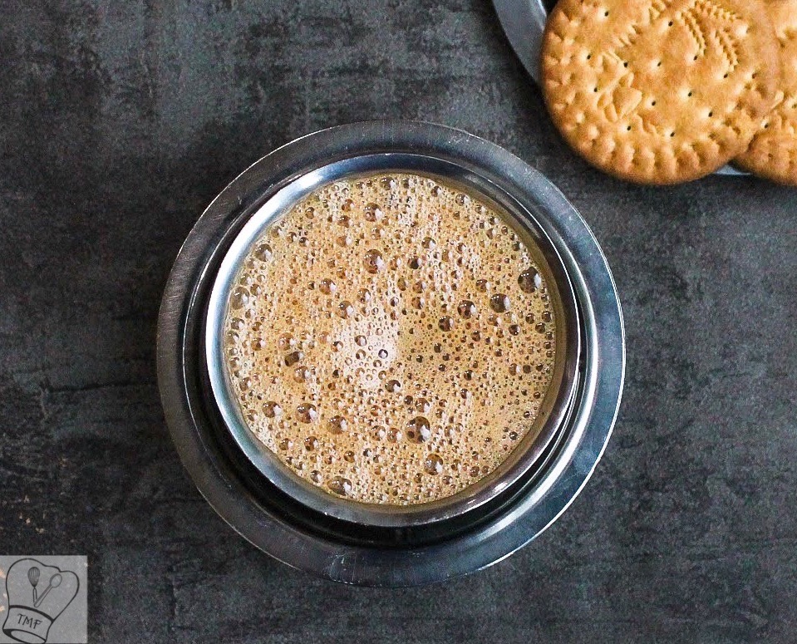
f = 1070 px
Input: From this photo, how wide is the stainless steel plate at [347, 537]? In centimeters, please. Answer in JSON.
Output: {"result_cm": 11}
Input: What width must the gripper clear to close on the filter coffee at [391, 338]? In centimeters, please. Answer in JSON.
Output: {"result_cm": 7}
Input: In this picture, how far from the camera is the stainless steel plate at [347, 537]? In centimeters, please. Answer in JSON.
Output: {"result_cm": 25}
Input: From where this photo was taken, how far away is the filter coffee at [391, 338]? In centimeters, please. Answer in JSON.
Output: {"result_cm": 24}
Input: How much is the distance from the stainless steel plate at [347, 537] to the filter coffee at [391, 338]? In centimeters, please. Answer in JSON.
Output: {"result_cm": 5}
